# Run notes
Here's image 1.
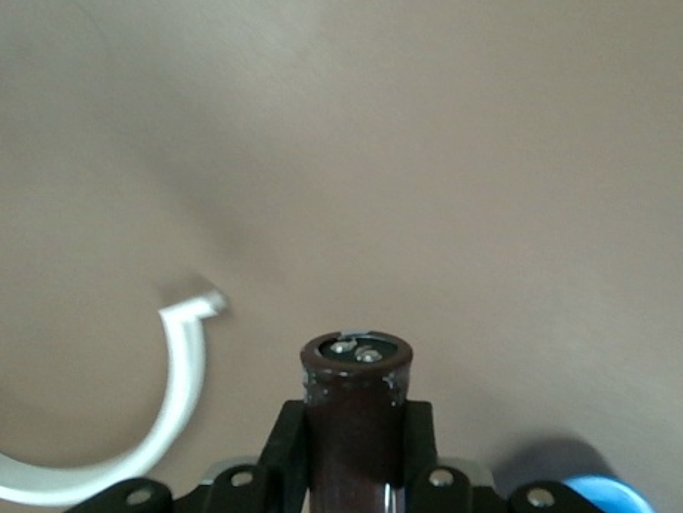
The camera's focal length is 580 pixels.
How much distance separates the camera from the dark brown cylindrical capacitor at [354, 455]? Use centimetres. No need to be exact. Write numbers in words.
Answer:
fifteen centimetres
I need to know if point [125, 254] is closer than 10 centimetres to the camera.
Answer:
nope
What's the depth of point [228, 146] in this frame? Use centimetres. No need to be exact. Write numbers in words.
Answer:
thirty-three centimetres
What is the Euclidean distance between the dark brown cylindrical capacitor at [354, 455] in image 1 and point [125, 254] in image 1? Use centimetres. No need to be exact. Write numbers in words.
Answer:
twenty-three centimetres
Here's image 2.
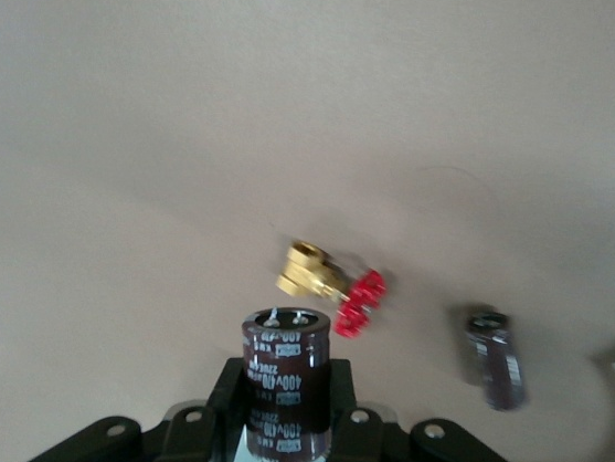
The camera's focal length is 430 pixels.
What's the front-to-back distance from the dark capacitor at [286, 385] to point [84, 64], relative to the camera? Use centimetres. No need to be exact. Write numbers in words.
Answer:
twenty centimetres
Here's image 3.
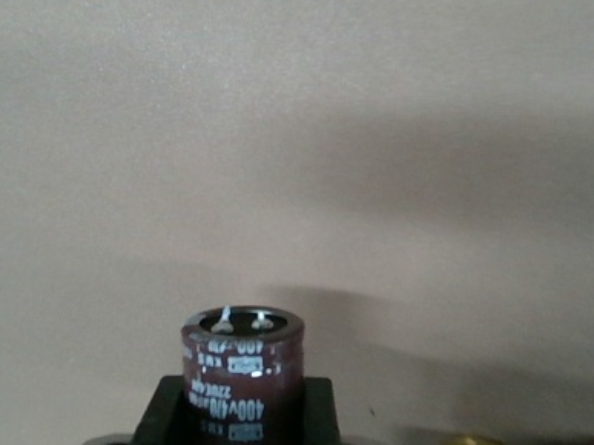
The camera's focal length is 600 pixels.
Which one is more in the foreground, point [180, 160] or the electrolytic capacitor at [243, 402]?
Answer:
the electrolytic capacitor at [243, 402]
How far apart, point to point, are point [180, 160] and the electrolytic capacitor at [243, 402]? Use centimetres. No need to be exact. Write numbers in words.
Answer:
nine centimetres
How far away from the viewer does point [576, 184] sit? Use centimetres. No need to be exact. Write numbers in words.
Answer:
seventeen centimetres
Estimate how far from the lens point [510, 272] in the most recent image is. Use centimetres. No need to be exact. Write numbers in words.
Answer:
eighteen centimetres
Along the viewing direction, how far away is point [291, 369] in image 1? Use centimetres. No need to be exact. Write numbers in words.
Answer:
thirty-four centimetres
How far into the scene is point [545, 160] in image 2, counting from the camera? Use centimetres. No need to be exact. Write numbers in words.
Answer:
twenty-seven centimetres
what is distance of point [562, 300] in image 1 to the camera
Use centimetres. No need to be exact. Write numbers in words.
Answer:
thirty-two centimetres
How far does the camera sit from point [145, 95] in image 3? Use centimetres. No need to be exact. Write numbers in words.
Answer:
nineteen centimetres
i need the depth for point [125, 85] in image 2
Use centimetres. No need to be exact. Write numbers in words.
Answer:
thirty-three centimetres
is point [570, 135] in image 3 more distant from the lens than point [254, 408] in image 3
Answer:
yep
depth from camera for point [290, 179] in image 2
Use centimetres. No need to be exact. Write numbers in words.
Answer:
thirty-one centimetres
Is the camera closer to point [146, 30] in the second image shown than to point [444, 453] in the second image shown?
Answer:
nope
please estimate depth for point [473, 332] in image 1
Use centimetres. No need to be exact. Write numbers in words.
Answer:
thirty-three centimetres
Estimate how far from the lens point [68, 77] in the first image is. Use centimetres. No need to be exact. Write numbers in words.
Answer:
thirty-three centimetres
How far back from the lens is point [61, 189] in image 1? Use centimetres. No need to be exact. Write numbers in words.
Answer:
thirty-three centimetres
